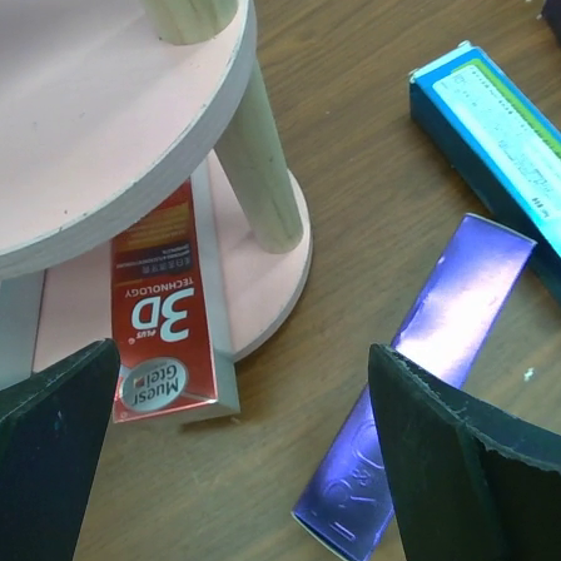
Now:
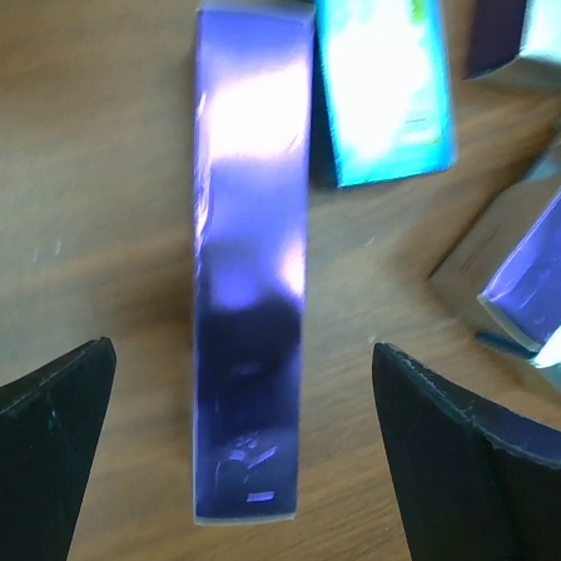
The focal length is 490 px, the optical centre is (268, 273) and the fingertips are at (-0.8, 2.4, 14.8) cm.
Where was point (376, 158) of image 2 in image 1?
out of view
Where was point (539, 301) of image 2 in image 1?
out of view
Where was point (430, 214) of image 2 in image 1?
out of view
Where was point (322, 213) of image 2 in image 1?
out of view
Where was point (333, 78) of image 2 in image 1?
[559, 247]
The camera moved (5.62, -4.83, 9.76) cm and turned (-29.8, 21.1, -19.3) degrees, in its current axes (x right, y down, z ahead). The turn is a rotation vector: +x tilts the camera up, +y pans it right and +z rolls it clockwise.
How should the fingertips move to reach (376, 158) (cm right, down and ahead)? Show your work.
Same point in image 1: out of view, so can't triangulate
Estimated depth: about 18.7 cm
Right of the camera = (x - centre x) * depth / focal length = (376 - 268) * 18.7 / 490 = 4.1 cm
Down from the camera = (y - centre y) * depth / focal length = (158 - 273) * 18.7 / 490 = -4.4 cm
From the fingertips = (right, down, depth) - fingertips = (4.1, -4.4, 18.7) - (-0.8, 2.4, 14.8) = (4.9, -6.8, 3.9) cm
Is that point where the fingertips would close? no
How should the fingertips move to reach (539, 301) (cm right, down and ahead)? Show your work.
Same point in image 1: out of view, so can't triangulate
Estimated depth: about 19.9 cm
Right of the camera = (x - centre x) * depth / focal length = (539 - 268) * 19.9 / 490 = 11.0 cm
Down from the camera = (y - centre y) * depth / focal length = (301 - 273) * 19.9 / 490 = 1.1 cm
From the fingertips = (right, down, depth) - fingertips = (11.0, 1.1, 19.9) - (-0.8, 2.4, 14.8) = (11.8, -1.3, 5.1) cm
Is that point where the fingertips would close? no
